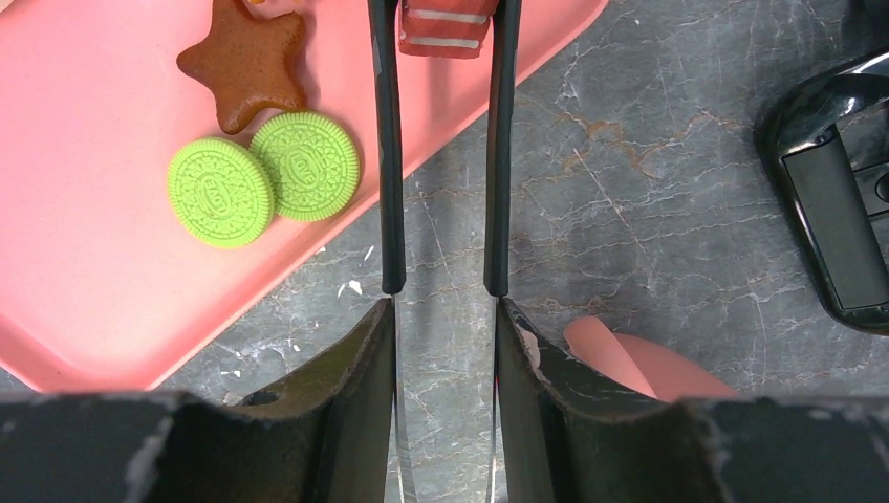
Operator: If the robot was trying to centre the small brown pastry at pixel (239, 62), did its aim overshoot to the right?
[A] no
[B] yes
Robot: B
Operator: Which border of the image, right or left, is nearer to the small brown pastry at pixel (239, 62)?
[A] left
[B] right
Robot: A
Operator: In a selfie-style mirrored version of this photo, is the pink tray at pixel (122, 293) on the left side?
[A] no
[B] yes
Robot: A
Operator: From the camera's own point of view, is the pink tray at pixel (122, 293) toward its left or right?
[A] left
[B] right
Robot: A
